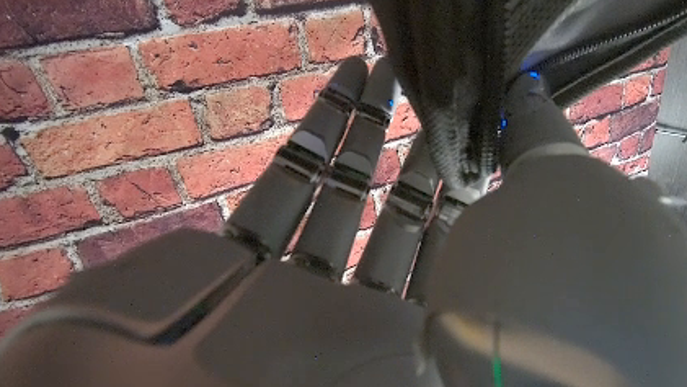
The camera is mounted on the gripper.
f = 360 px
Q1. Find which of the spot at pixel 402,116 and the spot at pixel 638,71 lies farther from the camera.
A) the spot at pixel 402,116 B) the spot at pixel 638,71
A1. B) the spot at pixel 638,71

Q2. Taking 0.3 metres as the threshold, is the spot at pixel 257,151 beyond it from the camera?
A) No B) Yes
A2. B) Yes

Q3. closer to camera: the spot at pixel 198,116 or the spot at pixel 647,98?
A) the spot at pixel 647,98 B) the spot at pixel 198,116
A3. B) the spot at pixel 198,116

